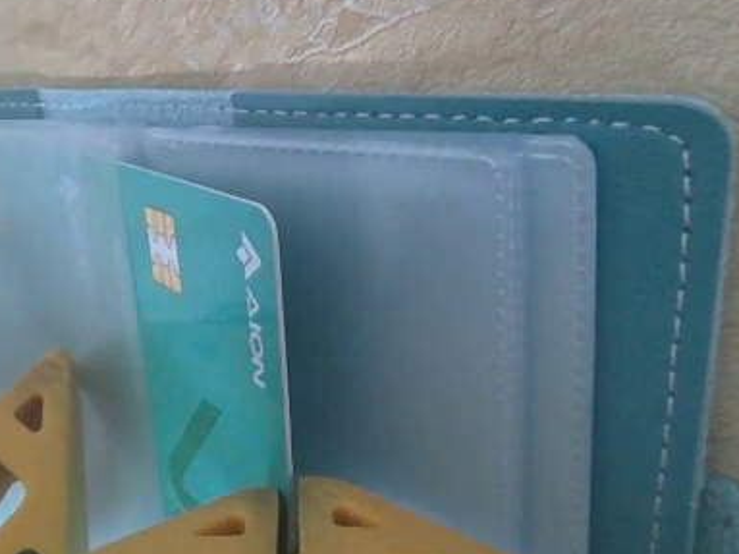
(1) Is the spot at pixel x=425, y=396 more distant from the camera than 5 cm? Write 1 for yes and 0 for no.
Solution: 1
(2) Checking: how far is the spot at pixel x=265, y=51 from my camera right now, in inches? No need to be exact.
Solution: Maybe 4 in.
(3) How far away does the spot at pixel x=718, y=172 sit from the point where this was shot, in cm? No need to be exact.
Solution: 8 cm.
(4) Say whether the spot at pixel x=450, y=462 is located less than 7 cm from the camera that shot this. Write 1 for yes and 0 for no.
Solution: 0
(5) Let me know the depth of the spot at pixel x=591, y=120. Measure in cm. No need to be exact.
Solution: Somewhere near 8 cm.
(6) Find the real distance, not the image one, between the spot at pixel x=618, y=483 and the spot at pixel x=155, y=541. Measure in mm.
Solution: It's about 53 mm.
